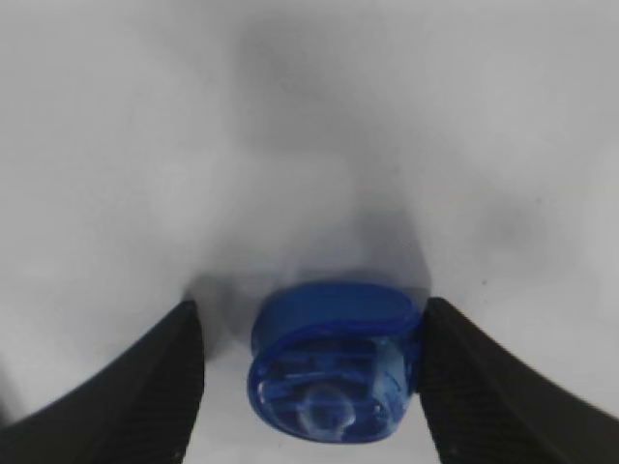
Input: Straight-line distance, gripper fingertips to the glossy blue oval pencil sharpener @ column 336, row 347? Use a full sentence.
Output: The separation between the fingertips and the glossy blue oval pencil sharpener @ column 336, row 347 measures 2.0 cm.
